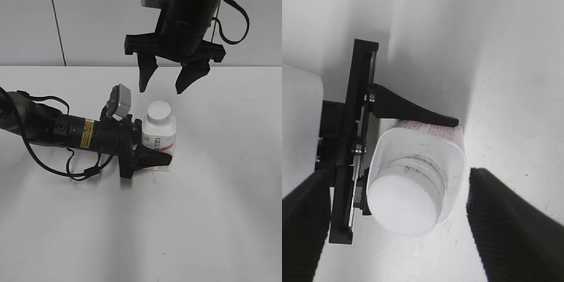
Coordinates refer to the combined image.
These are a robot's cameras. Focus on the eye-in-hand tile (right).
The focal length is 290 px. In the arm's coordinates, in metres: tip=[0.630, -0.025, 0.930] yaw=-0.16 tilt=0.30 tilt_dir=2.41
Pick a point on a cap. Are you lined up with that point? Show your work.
Cap: at (406, 203)
Going straight down, the gripper lands at: (411, 168)
Offset right in the image: about -0.001 m
Offset up in the image: about -0.017 m
Image right, in the arm's axes = (cos(yaw), sin(yaw)) = (cos(-0.16), sin(-0.16)) = (0.987, -0.159)
Image up, in the arm's axes = (-sin(yaw), cos(yaw)) = (0.159, 0.987)
Move = offset right * image right + offset up * image up = -0.001 * (0.987, -0.159) + (-0.017) * (0.159, 0.987) = (-0.004, -0.017) m
Goal = tip + move = (0.630, -0.025) + (-0.004, -0.017) = (0.626, -0.042) m
Distance to move = sqrt((-0.004)^2 + (-0.017)^2) = 0.017 m
Lined up (within 0.02 m)? 0.017 < 0.02, so yes
